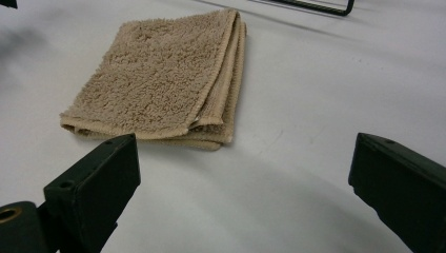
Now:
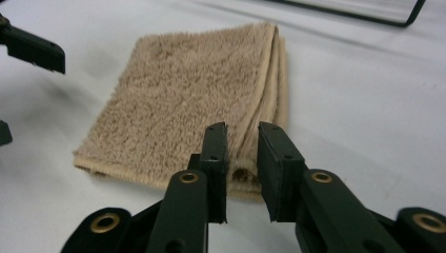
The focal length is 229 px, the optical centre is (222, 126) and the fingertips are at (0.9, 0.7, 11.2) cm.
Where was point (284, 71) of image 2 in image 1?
[242, 48]
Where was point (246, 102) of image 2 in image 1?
[208, 73]
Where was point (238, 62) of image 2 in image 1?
[203, 41]
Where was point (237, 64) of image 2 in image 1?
[202, 43]
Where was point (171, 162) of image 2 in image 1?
[142, 118]
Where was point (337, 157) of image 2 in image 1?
[278, 115]
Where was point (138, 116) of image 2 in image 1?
[117, 85]
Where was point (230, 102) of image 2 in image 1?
[195, 73]
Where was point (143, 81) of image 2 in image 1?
[124, 58]
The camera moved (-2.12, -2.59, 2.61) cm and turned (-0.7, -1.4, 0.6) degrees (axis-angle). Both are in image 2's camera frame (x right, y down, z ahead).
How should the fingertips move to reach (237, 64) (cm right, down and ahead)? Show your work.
Same point in image 1: (202, 43)
Lens distortion: small
Corrected for the turn = (202, 43) rotated by (0.7, 1.4, -0.6) degrees = (207, 40)
Shift in x = 207 - 237 = -30 px
Pixels from centre = 207 - 222 = -15 px
Depth = (focal length × move right - pixels from centre × move ahead) / shift = (229 × (-2.12) - (-15) × 2.61) / (-30) = (-485.48 - (-39.15)) / (-30) = -446.33 / (-30) = 14.9 cm
Right of the camera = (x - centre x) × depth / focal length = (237 - 222) × 14.9 / 229 = 1.0 cm
Down from the camera = (y - centre y) × depth / focal length = (64 - 126) × 14.9 / 229 = -4.0 cm
From the fingertips = (right, down, depth) - fingertips = (1.0, -4.0, 14.9) - (0.9, 0.7, 11.2) = (0.1, -4.7, 3.7) cm
Between the fingers? no
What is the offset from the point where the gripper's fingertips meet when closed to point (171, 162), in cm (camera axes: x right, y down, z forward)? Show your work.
Same point in image 1: (142, 118)
Lens distortion: small
Corrected for the turn = (142, 118) rotated by (0.7, 1.4, -0.6) degrees = (148, 116)
Shift in y = 116 - 162 = -46 px
Pixels from centre = 116 - 126 = -10 px
Depth = (focal length × move down - pixels from centre × move ahead) / shift = (229 × (-2.59) - (-10) × 2.61) / (-46) = (-593.11 - (-26.1)) / (-46) = -567.01 / (-46) = 12.3 cm
Right of the camera = (x - centre x) × depth / focal length = (171 - 222) × 12.3 / 229 = -2.7 cm
Down from the camera = (y - centre y) × depth / focal length = (162 - 126) × 12.3 / 229 = 1.9 cm
From the fingertips = (right, down, depth) - fingertips = (-2.7, 1.9, 12.3) - (0.9, 0.7, 11.2) = (-3.6, 1.2, 1.1) cm
Between the fingers? maybe
